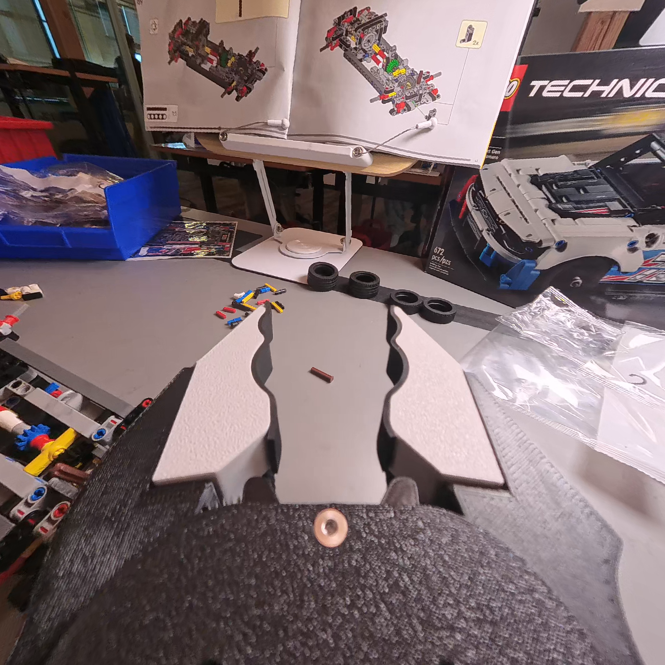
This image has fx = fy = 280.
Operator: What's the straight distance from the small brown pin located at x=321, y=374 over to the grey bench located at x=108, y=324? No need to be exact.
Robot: About 24 centimeters.
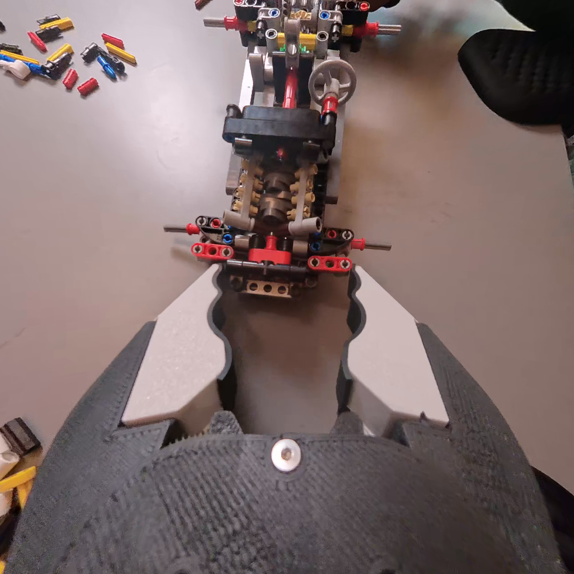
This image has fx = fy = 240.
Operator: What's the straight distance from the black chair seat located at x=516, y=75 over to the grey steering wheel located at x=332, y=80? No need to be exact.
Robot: About 28 centimeters.
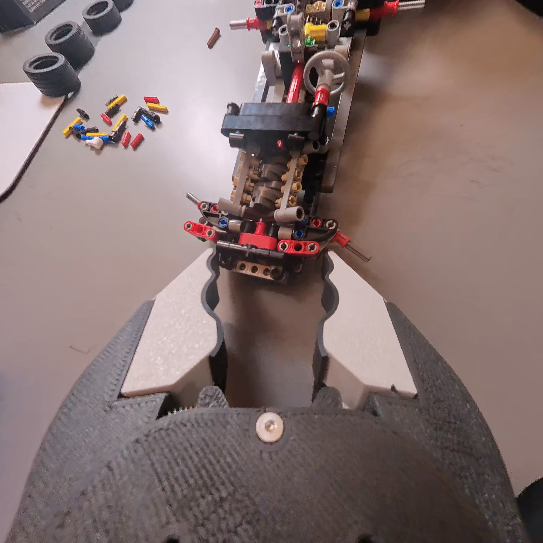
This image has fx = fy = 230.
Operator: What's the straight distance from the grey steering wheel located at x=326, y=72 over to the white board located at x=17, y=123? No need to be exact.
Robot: About 34 centimeters.
